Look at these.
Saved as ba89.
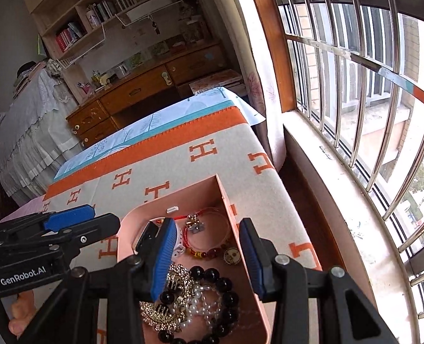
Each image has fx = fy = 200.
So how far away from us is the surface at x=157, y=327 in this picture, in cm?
13.1 centimeters
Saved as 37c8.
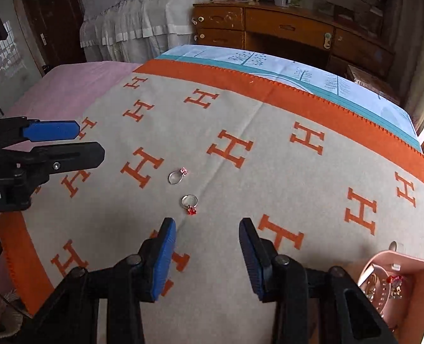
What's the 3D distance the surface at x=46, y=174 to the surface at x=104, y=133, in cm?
20.8 centimeters
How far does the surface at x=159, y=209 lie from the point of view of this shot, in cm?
18.7 centimeters
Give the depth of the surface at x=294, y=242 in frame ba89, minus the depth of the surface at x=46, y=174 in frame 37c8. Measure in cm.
9.0 centimeters
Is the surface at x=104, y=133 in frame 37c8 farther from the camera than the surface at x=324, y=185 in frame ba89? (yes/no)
no
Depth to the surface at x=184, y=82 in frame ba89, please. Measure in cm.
104.9 centimeters
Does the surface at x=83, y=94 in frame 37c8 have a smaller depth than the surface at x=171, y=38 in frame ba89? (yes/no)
yes
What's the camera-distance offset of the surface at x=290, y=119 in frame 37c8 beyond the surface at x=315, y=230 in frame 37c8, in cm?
9.0 centimeters
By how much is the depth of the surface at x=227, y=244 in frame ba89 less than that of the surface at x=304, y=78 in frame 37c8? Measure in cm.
13.3 centimeters
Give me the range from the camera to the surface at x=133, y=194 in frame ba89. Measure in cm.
31.1 centimeters
